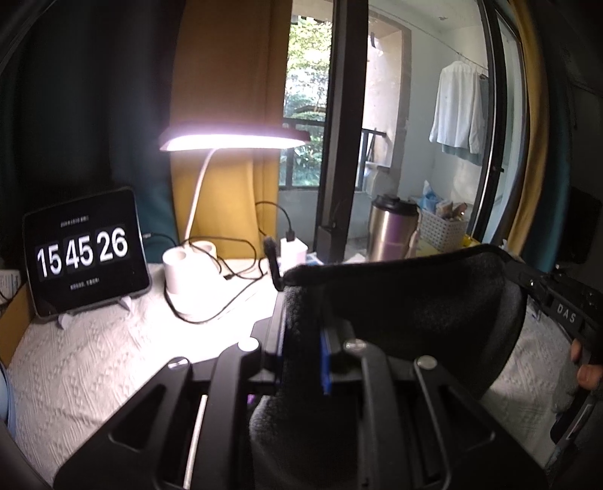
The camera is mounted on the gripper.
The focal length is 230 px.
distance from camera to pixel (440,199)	473 mm.
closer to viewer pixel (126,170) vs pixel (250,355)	Pixel (250,355).
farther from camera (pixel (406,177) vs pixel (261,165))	Pixel (406,177).
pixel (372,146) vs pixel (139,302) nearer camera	Pixel (139,302).
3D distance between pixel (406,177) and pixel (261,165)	2273 mm.
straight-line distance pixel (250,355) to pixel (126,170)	387 mm.
